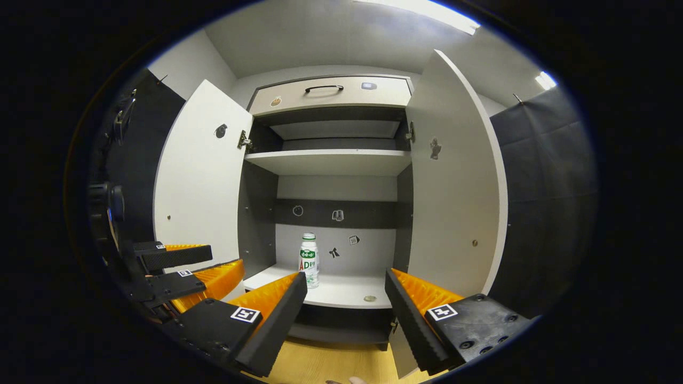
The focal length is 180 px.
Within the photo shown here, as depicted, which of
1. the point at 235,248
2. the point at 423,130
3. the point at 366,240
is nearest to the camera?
the point at 423,130

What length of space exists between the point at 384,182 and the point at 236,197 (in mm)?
505

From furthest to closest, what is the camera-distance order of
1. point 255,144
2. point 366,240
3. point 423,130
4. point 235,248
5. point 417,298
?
point 366,240 → point 255,144 → point 235,248 → point 423,130 → point 417,298

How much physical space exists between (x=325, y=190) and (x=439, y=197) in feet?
1.481

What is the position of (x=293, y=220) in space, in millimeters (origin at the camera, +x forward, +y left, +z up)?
(641, 195, -108)

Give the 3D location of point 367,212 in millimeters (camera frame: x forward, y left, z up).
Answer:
(619, -92, -68)

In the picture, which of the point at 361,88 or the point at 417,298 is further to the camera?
the point at 361,88

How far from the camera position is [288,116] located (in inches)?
17.98

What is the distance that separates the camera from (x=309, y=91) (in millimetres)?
417

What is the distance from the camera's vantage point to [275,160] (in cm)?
47.2

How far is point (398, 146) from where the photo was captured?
1.844 feet

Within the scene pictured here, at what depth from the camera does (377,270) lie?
23.43 inches

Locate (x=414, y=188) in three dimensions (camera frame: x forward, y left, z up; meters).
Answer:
(0.375, -0.168, 0.021)

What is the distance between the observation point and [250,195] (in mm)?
482

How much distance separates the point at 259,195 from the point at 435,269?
0.556 metres

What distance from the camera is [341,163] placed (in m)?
0.494

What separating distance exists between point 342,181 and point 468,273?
1.788 feet

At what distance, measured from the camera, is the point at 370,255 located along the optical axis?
1.978 feet

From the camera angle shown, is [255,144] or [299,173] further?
[299,173]

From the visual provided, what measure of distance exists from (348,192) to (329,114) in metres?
0.324

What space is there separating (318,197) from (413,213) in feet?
1.220

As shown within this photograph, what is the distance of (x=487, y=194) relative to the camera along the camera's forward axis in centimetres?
13.2
